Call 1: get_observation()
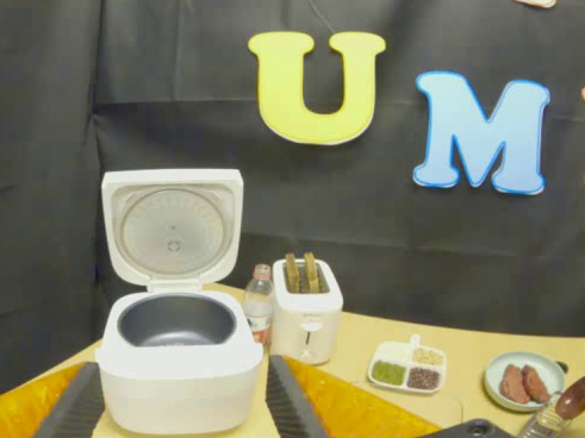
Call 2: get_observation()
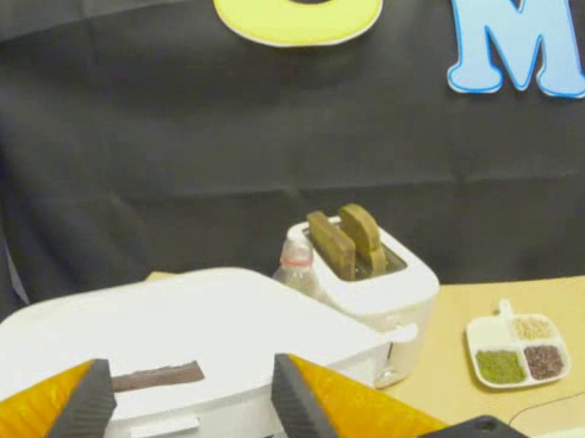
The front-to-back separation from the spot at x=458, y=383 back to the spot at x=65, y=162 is 7.8in.
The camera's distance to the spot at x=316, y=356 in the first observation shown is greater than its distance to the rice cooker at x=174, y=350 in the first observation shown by 10.7in.
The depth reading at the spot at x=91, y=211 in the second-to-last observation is 48.0in.
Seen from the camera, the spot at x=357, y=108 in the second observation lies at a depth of 22.2in.
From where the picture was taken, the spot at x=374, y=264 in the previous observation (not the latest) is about 43.5in away.
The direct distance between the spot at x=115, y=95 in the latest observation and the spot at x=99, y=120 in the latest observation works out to 2.5in.
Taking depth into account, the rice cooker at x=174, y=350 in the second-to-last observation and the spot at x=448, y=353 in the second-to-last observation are 27.4in apart.
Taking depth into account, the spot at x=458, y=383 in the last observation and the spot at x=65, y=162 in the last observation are 30.5in apart.
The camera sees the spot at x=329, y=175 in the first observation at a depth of 42.3in.
